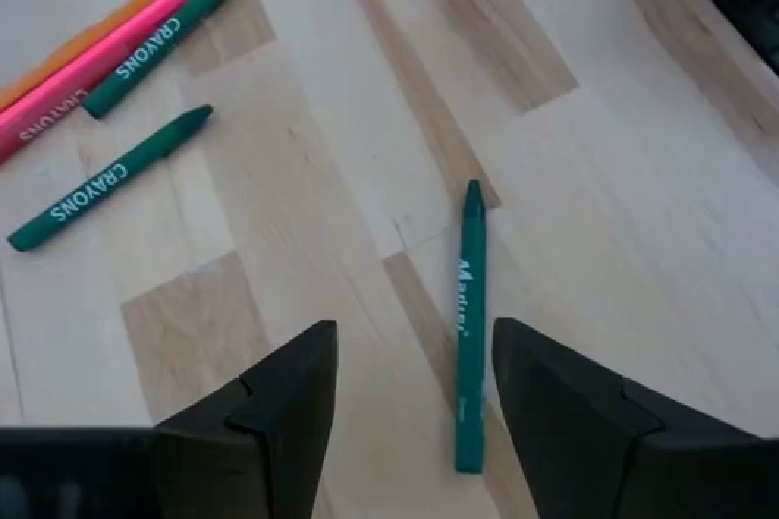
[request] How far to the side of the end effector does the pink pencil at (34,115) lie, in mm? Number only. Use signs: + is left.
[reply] 146
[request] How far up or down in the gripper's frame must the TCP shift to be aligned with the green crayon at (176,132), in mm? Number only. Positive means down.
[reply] -40
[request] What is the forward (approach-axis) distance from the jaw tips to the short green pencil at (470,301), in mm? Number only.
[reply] 34
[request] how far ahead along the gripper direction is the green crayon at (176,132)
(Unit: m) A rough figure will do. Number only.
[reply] 0.08
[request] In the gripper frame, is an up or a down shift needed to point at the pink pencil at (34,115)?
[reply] up
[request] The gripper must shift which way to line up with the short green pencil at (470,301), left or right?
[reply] right
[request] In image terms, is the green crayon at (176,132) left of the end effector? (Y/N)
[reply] Y
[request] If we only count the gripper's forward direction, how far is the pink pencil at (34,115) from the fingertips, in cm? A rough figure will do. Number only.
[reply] 10
